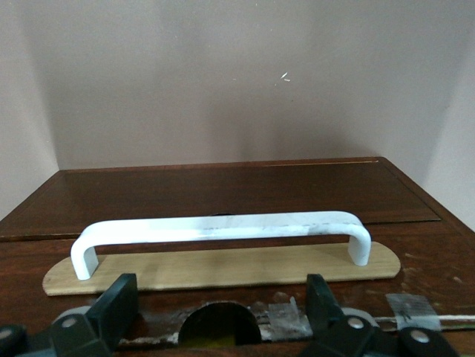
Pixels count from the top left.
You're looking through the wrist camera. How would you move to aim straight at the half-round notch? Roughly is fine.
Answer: left 0 cm; down 1 cm
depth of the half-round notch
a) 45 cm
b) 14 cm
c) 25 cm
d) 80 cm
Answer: b)
